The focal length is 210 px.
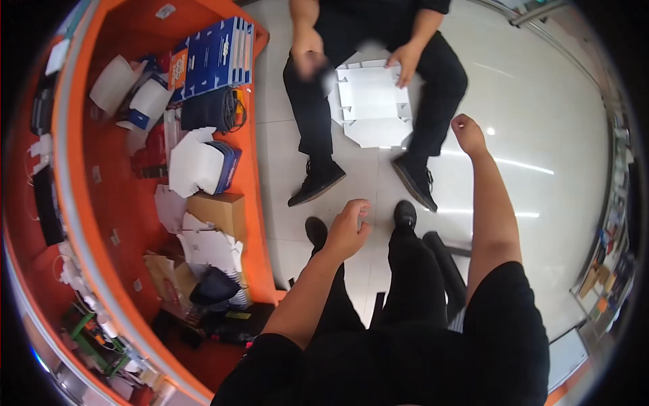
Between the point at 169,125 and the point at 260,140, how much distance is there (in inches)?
17.92

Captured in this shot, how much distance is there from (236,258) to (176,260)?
385 millimetres

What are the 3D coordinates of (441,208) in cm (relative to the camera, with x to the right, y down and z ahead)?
(53.9, -0.7, 85.6)

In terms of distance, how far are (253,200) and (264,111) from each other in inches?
16.66

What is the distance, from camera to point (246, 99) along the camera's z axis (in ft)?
2.221

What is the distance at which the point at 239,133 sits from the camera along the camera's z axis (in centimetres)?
73.9

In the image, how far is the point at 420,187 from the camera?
80.3cm

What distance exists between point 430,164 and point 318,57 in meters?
0.624

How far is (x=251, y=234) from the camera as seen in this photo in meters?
0.901

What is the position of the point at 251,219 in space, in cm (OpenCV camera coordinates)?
(-31.7, 3.8, 86.8)

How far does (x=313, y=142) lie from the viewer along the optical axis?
2.746 ft

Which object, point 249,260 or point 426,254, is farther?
point 249,260

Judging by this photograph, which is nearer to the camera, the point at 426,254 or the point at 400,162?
the point at 426,254

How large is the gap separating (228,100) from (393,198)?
812 millimetres

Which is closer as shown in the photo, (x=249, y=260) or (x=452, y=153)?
(x=452, y=153)

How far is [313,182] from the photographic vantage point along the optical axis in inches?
34.70

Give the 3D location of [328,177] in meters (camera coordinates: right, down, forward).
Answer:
(0.016, -0.140, 0.876)

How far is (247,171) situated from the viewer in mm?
798

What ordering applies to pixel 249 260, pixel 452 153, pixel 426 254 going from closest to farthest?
pixel 426 254 < pixel 452 153 < pixel 249 260

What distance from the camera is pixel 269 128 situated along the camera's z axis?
2.927 ft

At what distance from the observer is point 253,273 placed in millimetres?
976

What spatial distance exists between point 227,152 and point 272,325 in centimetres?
60.3

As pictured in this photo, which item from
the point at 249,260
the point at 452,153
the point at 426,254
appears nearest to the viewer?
the point at 426,254
